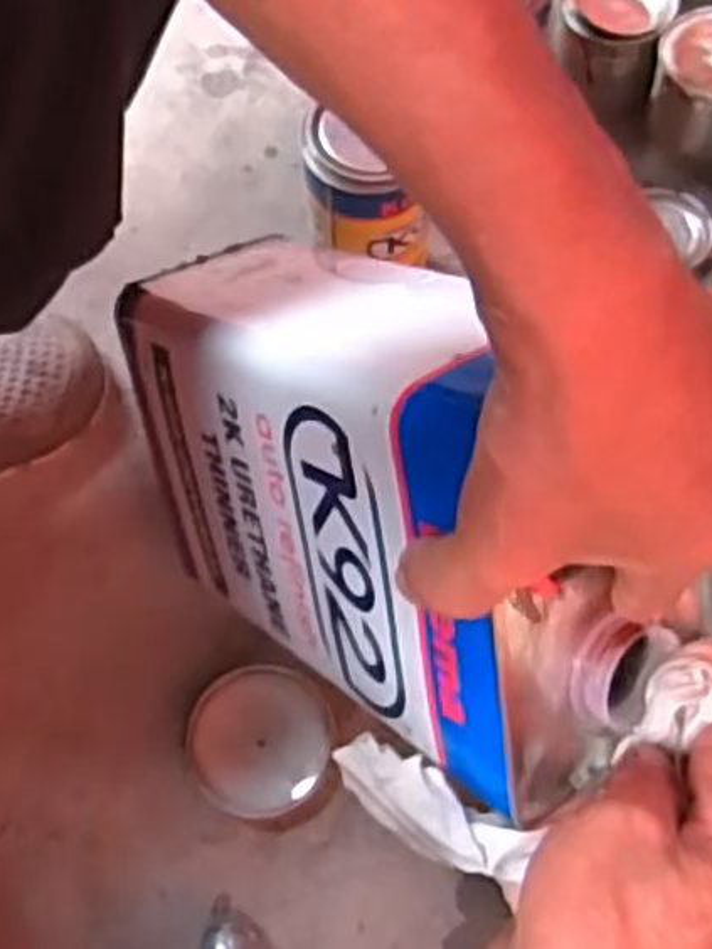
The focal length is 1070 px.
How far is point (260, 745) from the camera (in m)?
0.58
